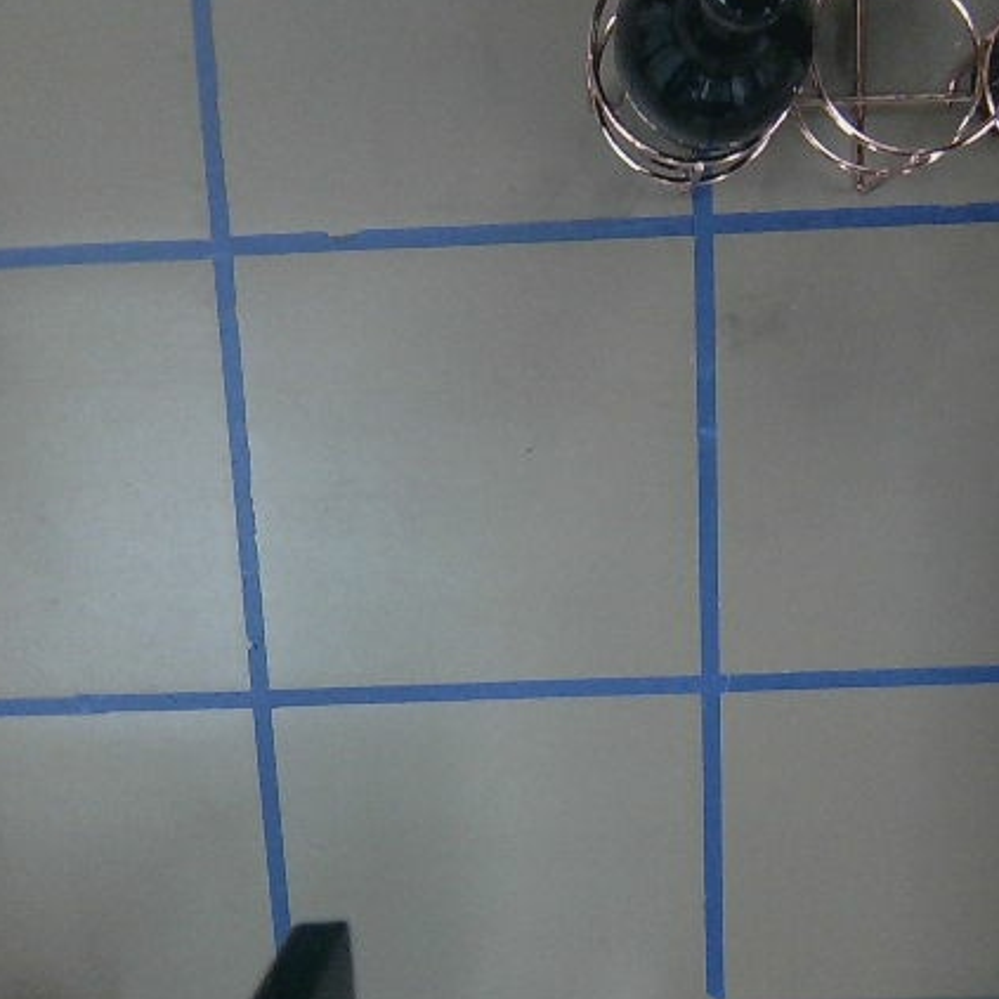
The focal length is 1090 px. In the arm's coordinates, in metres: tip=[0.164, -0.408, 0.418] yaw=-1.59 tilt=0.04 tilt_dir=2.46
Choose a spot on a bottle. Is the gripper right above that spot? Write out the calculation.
Bottle: at (678, 15)
Where the gripper would land: (644, 544)
Gap right in the image ≈ 0.011 m
Gap up in the image ≈ 0.204 m
Image right, in the arm's axes = (cos(yaw), sin(yaw)) = (cos(-1.59), sin(-1.59)) = (-0.019, -1.000)
Image up, in the arm's axes = (-sin(yaw), cos(yaw)) = (1.000, -0.019)
Move = gap right × image right + gap up × image up = 0.011 × (-0.019, -1.000) + 0.204 × (1.000, -0.019) = (0.204, -0.015) m
Goal = tip + move = (0.164, -0.408) + (0.204, -0.015) = (0.368, -0.423) m
Distance to move = √(0.204² + (-0.015)²) = 0.205 m
Lined up (within 0.02 m)? 0.205 ≥ 0.02, so no
